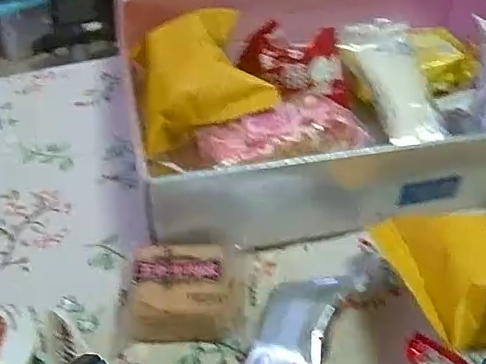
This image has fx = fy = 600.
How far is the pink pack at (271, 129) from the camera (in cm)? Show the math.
Real size: about 8.2 cm
Endpoints: (193, 141), (357, 118)
Size in pixels = sqrt((357 - 193)^2 + (141 - 118)^2) = 166 px
Distance = focal length * real size / size in pixels = 600 * 8.2 / 166 = 29.6 cm
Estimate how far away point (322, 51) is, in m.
0.326
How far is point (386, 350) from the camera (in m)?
0.231
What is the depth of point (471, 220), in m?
0.223
